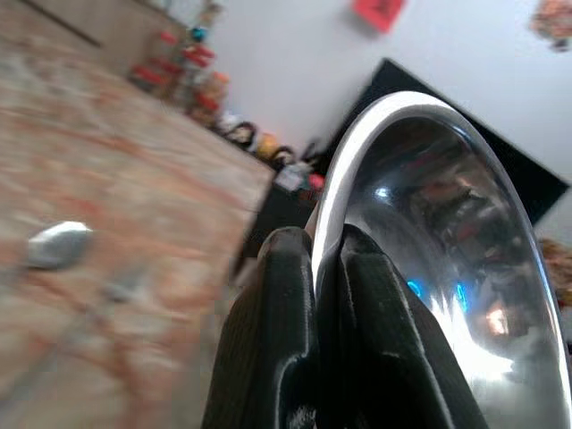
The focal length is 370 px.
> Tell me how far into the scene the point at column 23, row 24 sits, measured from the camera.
88.5 centimeters.
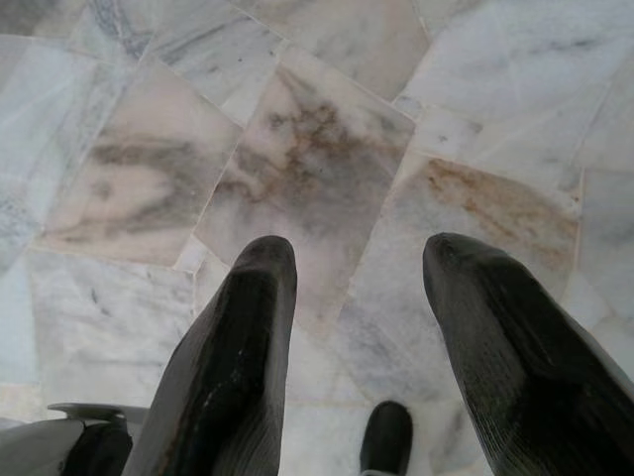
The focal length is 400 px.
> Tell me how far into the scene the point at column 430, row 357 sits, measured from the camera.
66.0 centimeters.
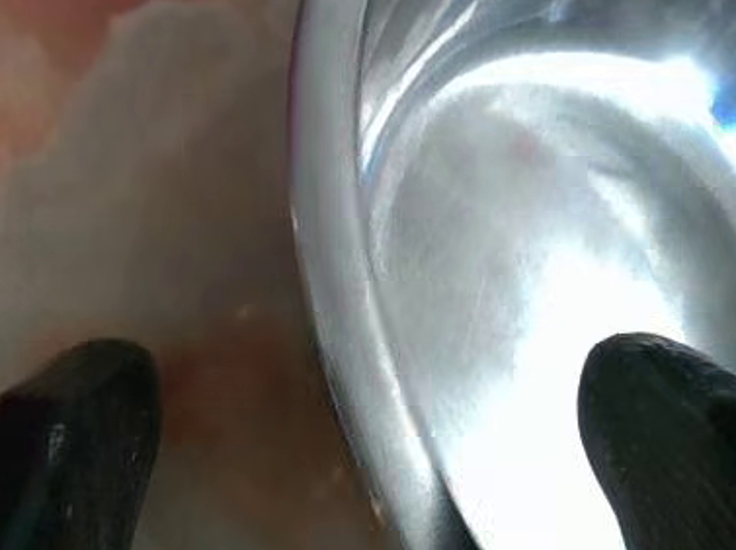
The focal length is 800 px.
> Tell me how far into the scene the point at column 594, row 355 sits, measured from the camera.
10.3 centimeters.
